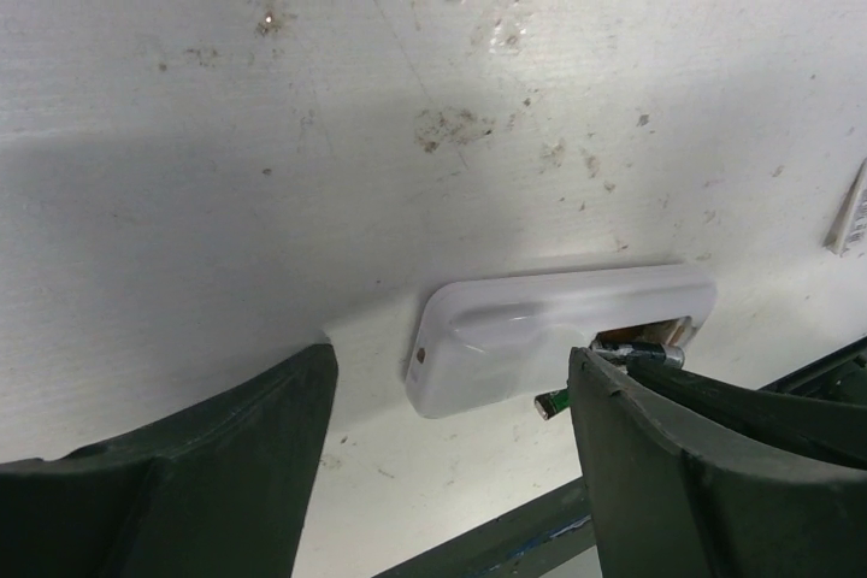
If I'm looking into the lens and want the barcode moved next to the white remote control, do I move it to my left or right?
right
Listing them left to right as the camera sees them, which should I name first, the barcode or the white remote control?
the white remote control
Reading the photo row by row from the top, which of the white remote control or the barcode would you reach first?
the barcode
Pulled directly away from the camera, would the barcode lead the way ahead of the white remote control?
yes
